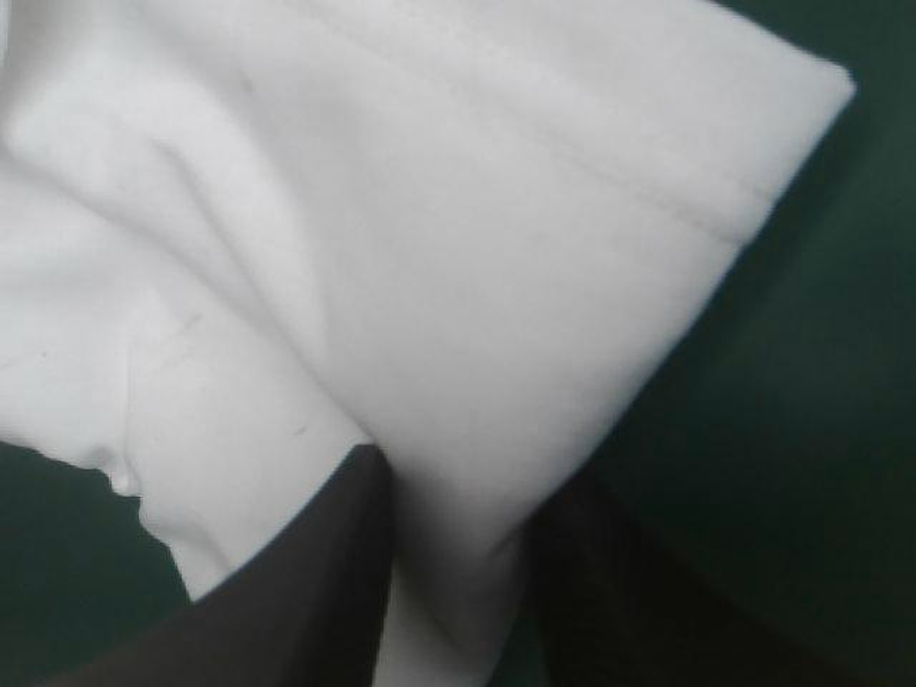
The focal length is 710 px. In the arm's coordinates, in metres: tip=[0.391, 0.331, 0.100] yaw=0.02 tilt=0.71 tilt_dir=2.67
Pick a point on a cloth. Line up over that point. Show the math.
Cloth: at (301, 218)
Spot straight below the gripper: (464, 496)
Gap right in the picture ≈ -0.024 m
Gap up in the picture ≈ 0.047 m
Picture right, in the arm's axes = (cos(yaw), sin(yaw)) = (cos(0.02), sin(0.02)) = (1.000, 0.020)
Picture up, in the arm's axes = (-sin(yaw), cos(yaw)) = (-0.020, 1.000)
Move = gap right × picture right + gap up × picture up = -0.024 × (1.000, 0.020) + 0.047 × (-0.020, 1.000) = (-0.025, 0.047) m
New position = tip + move = (0.391, 0.331) + (-0.025, 0.047) = (0.366, 0.378) m
Distance to move = √((-0.025)² + 0.047²) = 0.053 m
Lined up already (within 0.02 m)? 0.053 ≥ 0.02, so no
